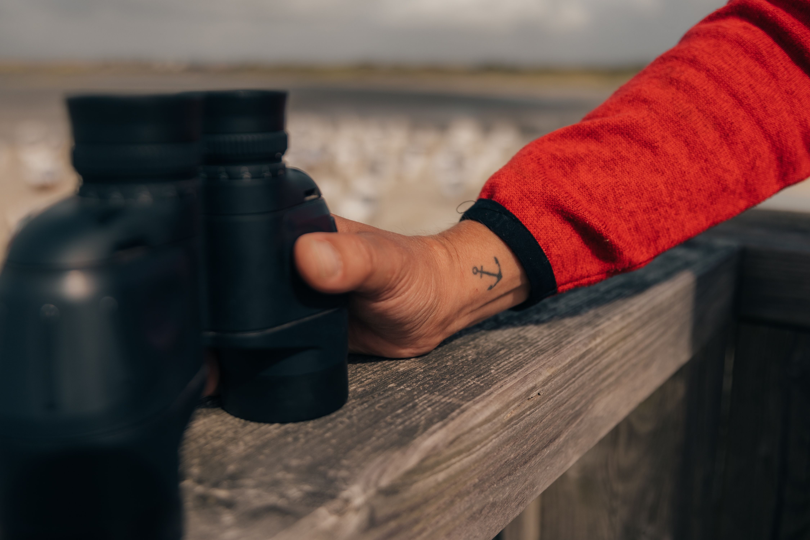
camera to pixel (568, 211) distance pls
0.510 meters

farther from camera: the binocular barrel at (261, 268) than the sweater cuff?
No

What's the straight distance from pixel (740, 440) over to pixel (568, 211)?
0.306 meters

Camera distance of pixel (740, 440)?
0.707 meters

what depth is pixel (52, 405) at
0.309 meters

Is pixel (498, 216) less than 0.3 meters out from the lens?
No

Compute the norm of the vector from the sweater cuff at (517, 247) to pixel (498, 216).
0.021 meters

